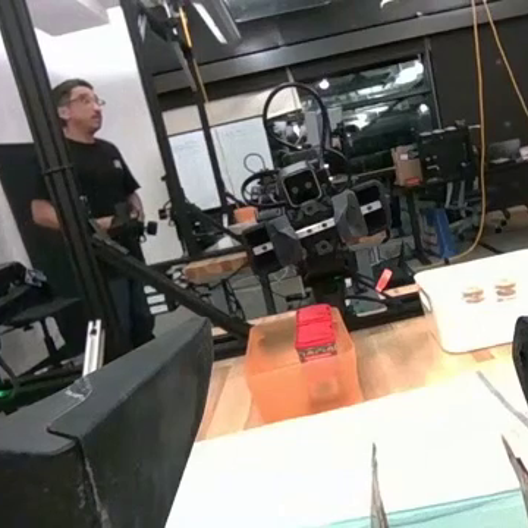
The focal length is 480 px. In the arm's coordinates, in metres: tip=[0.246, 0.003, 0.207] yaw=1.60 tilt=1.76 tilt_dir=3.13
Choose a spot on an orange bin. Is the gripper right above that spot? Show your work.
Orange bin: at (297, 389)
Where the gripper would land: below the picture
Gap right in the picture ≈ -0.084 m
Gap up in the picture ≈ 0.388 m
Picture right, in the arm's axes = (cos(yaw), sin(yaw)) = (cos(1.60), sin(1.60)) = (-0.029, 1.000)
Picture up, in the arm's axes = (-sin(yaw), cos(yaw)) = (-1.000, -0.029)
Move = gap right * picture right + gap up * picture up = -0.084 * (-0.029, 1.000) + 0.388 * (-1.000, -0.029) = (-0.386, -0.095) m
Target = tip + move = (0.246, 0.003) + (-0.386, -0.095) = (-0.140, -0.092) m
Length of the move = sqrt((-0.386)^2 + (-0.095)^2) = 0.398 m
Lined up (within 0.02 m)? 0.398 >= 0.02, so no
